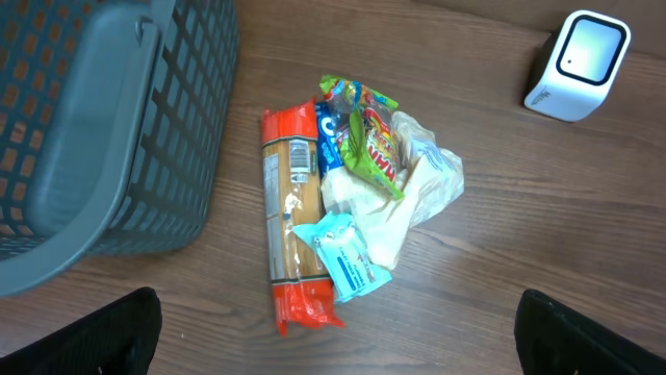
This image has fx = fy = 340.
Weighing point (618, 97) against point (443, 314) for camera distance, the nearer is point (443, 314).
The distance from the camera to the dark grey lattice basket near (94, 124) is 49 centimetres.
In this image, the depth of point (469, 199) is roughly 48 centimetres.
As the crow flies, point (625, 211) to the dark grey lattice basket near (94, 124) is 78 centimetres.
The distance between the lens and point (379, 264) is 43 centimetres.
